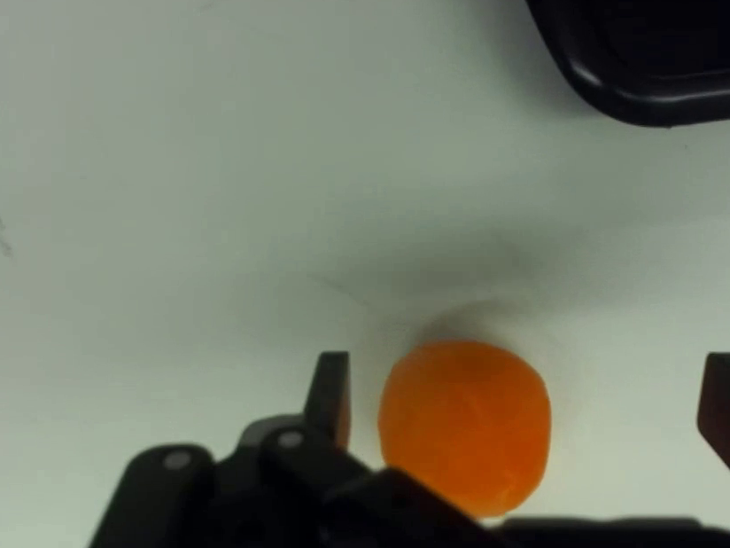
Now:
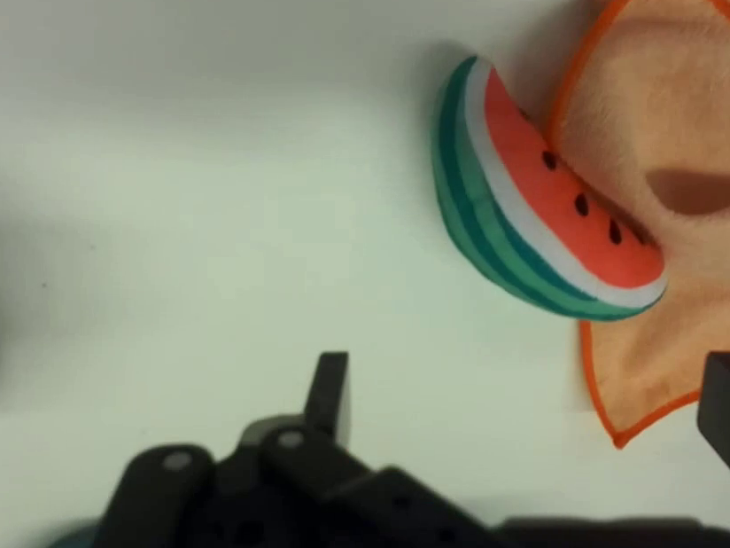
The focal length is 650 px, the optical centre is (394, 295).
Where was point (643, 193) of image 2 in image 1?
out of view
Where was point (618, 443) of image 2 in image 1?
out of view
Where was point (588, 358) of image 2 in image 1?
out of view
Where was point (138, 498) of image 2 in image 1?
on the gripper
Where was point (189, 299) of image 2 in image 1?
out of view
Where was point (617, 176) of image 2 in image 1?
out of view
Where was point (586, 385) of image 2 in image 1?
out of view
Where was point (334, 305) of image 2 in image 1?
out of view
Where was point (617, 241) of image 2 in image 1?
out of view
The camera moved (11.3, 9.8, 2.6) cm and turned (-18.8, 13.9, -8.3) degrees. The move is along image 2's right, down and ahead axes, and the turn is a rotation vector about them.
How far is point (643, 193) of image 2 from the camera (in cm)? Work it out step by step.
In image 1: out of view, so can't triangulate
Estimated depth ~ 25.0 cm
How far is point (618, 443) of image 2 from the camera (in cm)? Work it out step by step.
In image 1: out of view, so can't triangulate
Estimated depth ~ 35.7 cm
